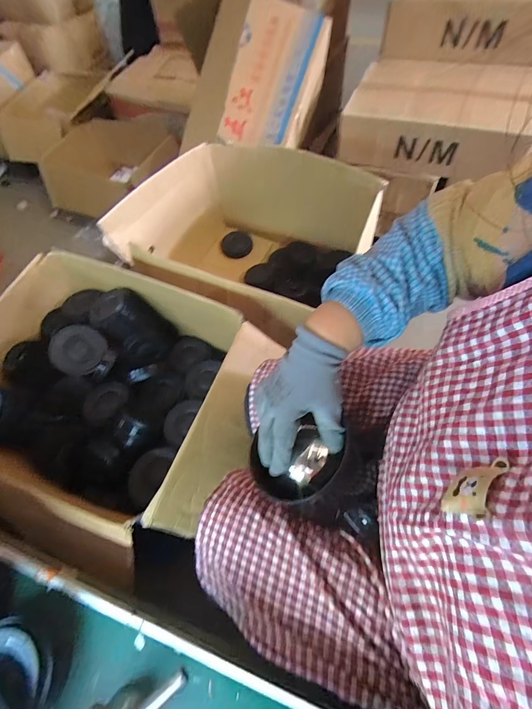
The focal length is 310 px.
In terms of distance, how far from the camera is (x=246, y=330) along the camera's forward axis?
0.669 metres

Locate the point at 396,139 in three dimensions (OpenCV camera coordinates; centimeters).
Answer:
(50.1, -82.5, 119.7)

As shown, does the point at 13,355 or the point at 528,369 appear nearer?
the point at 528,369

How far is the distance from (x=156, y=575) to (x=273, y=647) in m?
0.385

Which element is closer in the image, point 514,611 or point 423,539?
point 514,611

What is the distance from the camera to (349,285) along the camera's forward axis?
0.332 metres

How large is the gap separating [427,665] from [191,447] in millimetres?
416

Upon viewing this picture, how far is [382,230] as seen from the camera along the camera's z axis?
5.109 ft

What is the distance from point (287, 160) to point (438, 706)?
1.130 m

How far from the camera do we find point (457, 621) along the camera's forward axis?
0.193 m

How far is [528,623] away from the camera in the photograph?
0.532 ft

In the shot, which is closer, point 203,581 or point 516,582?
point 516,582

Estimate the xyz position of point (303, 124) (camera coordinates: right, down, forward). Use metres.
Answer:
(0.224, -1.377, 1.867)

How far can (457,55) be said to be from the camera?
4.290 feet

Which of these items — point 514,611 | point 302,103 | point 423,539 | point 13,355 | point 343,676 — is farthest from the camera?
point 302,103

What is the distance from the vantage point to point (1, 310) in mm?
802

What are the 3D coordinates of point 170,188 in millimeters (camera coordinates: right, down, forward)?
(-331, -578, 1085)

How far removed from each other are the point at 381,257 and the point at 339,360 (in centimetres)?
11.9

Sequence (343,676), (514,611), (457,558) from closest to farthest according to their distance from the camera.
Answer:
(514,611)
(457,558)
(343,676)

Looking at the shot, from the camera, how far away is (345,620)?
1.036ft

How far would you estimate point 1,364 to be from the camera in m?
0.805

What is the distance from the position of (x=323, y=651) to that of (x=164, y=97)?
236.2 centimetres

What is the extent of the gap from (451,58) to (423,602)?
74.65 inches
